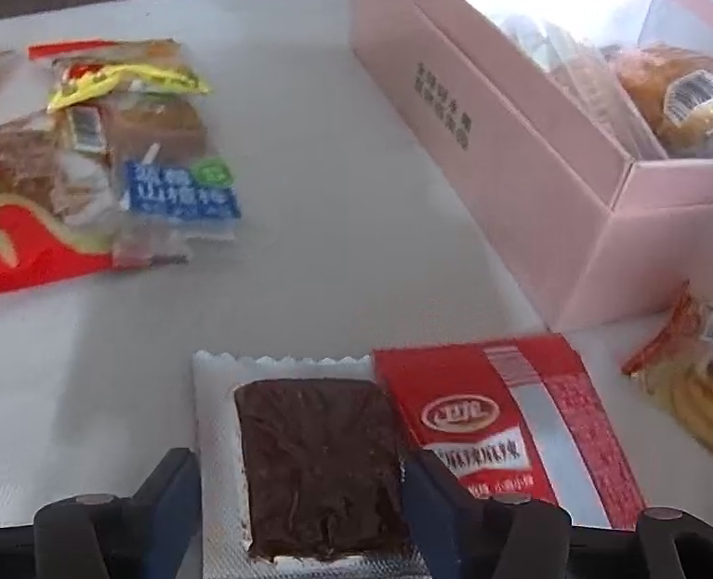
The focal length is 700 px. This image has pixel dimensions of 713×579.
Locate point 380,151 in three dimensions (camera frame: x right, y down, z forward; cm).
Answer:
(1.0, -5.5, 27.6)

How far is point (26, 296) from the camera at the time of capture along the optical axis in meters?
0.193

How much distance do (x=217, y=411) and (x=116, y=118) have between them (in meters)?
0.130

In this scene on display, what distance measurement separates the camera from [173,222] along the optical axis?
20.8cm

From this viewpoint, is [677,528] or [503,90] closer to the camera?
[677,528]

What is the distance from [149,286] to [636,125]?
0.623 ft

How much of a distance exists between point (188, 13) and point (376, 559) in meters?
0.307

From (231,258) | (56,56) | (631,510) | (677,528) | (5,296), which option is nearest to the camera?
(677,528)

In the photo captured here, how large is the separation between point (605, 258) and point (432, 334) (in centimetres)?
5.7

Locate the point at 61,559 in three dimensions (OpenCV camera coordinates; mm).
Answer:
(-36, 34, 76)

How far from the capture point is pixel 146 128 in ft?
0.791

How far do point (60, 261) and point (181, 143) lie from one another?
68 millimetres

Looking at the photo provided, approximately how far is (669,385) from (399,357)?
0.282 ft

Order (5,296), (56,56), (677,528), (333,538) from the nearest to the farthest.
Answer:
1. (677,528)
2. (333,538)
3. (5,296)
4. (56,56)

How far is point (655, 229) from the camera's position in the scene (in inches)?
7.74

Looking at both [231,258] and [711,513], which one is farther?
[231,258]

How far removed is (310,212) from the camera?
0.241 metres

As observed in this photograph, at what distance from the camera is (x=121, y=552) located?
3.38 inches

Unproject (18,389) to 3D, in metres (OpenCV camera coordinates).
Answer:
(-0.090, 0.027, 0.170)

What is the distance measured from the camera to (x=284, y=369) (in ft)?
0.622

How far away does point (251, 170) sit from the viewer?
0.833 ft

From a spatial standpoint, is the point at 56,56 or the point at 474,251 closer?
the point at 474,251

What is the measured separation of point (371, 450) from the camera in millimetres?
157
